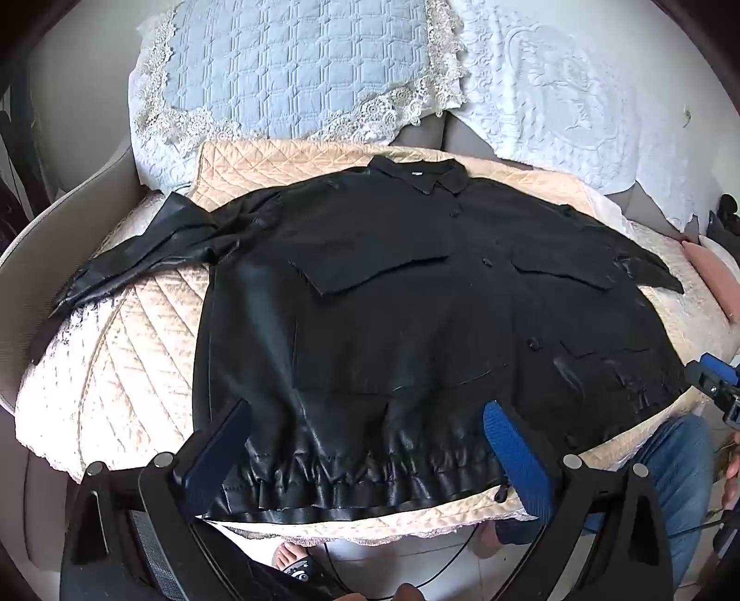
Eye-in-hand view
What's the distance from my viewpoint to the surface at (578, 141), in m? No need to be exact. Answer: 0.48 metres
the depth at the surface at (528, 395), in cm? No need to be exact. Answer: 19 centimetres
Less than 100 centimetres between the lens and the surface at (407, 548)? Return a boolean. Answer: True
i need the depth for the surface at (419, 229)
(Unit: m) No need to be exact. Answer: 0.35 metres
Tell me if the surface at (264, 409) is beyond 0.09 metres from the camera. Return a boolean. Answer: True
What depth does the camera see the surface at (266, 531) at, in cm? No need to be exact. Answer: 14 centimetres
